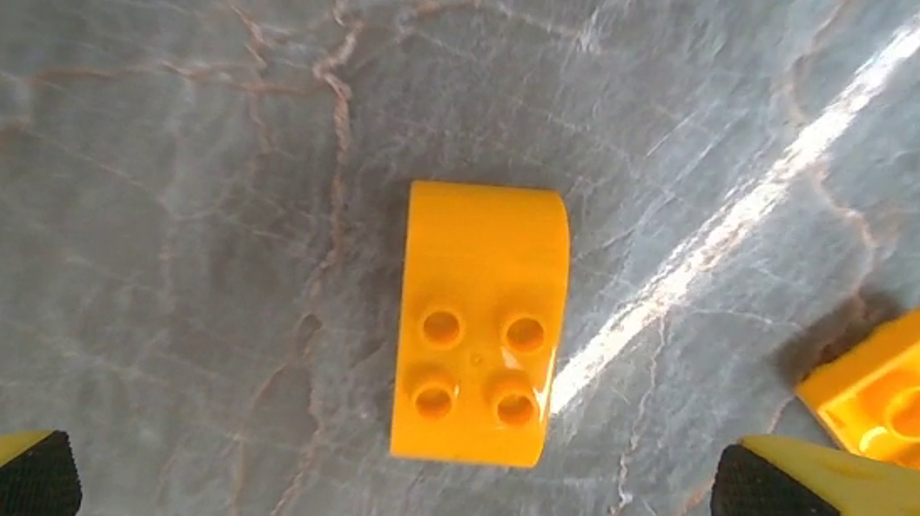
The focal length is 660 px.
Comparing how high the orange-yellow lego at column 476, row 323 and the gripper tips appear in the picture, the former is higher.
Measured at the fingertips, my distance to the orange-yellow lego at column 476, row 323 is 0.04 m.
